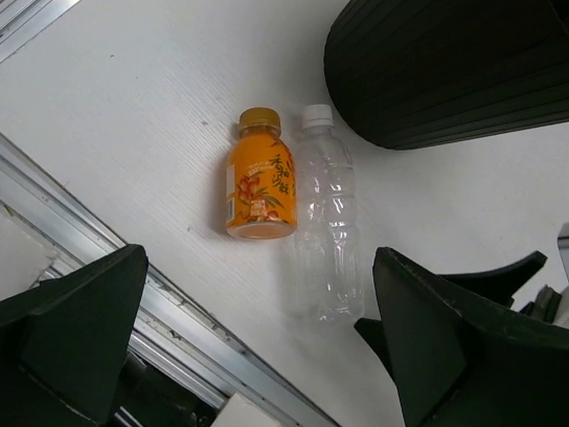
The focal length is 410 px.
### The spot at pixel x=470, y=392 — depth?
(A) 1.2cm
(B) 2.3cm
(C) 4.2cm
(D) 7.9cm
D

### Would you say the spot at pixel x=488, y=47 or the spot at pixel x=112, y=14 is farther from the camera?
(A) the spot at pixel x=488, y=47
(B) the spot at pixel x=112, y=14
B

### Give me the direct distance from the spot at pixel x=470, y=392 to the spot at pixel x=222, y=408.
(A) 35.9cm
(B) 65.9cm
A

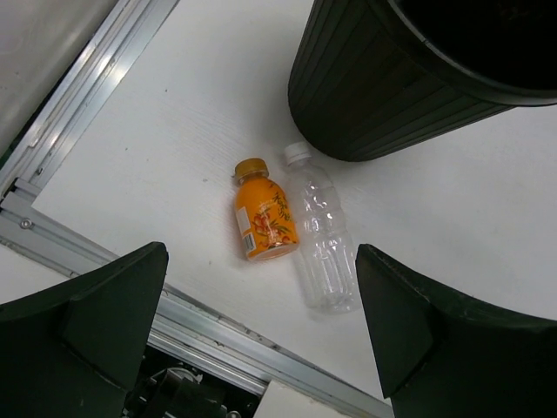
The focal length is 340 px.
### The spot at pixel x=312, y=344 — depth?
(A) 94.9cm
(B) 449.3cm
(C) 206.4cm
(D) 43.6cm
D

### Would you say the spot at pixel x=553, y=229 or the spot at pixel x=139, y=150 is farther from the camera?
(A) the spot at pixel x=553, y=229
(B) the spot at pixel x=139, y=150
A

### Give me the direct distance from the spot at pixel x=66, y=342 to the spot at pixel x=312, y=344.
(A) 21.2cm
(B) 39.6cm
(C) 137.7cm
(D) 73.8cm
B

